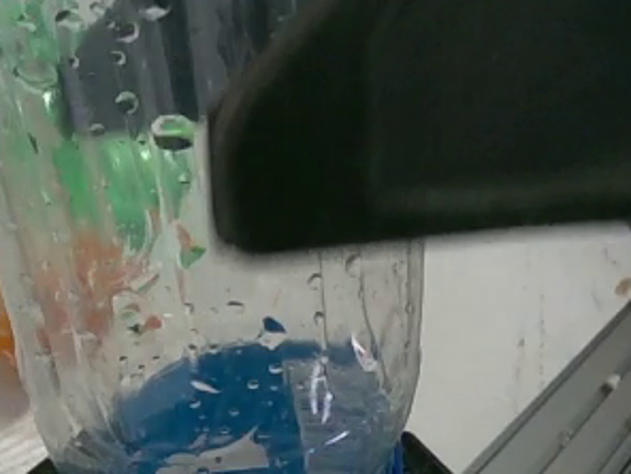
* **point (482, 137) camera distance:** 7 cm
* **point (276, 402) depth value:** 10 cm
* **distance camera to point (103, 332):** 9 cm
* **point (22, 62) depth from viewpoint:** 9 cm
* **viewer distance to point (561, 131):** 7 cm
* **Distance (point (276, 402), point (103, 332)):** 2 cm
